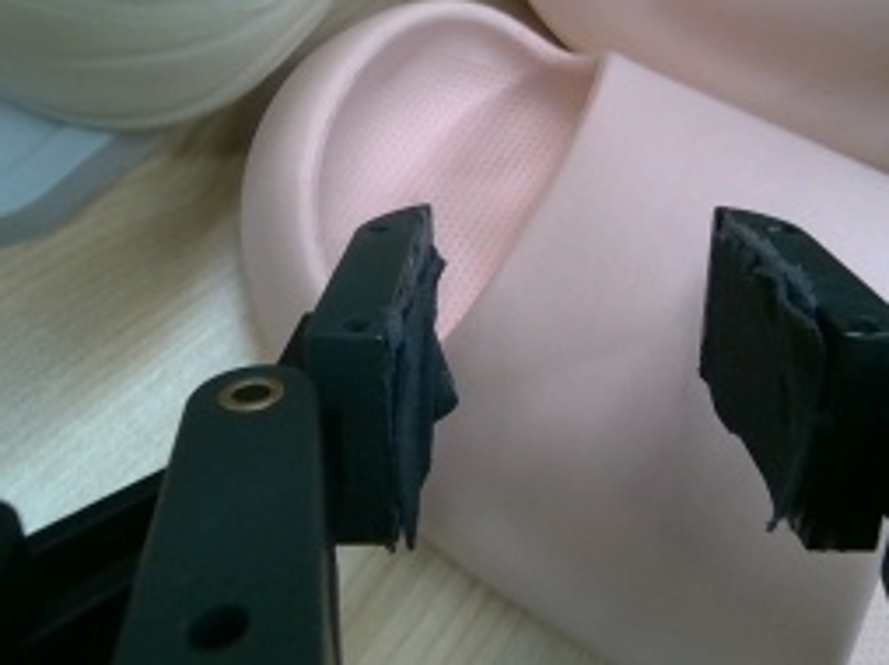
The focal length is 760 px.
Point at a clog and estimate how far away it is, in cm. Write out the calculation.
Position in the image: (572, 162)
Edges: (473, 571), (687, 87)
Size in pixels = √((687 - 473)² + (571 - 87)²) = 529 px
Real size ≈ 10.3 cm
Depth = focal length · real size / size in pixels = 760 · 10.3 / 529 = 14.8 cm
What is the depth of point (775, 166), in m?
0.136
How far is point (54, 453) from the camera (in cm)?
14.8
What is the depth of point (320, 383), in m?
0.076
